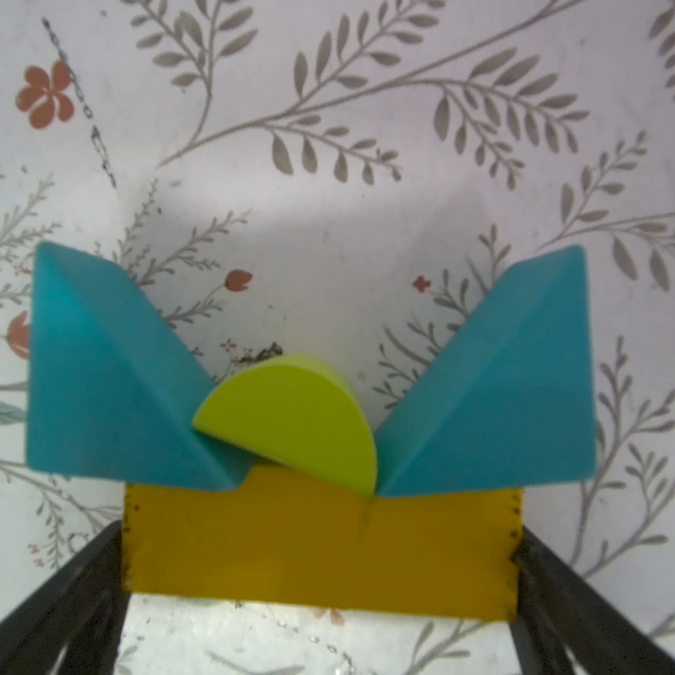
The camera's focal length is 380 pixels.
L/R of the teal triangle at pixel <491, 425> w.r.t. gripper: Right.
